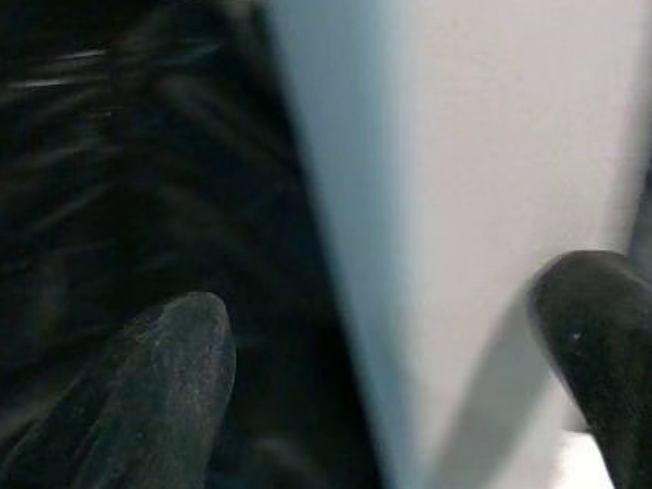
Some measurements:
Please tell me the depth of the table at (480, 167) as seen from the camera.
I'd estimate 9.6 centimetres.
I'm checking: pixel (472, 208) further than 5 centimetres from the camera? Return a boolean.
True
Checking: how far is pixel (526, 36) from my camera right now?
Somewhere near 8.5 centimetres.
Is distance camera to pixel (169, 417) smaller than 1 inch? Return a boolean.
False
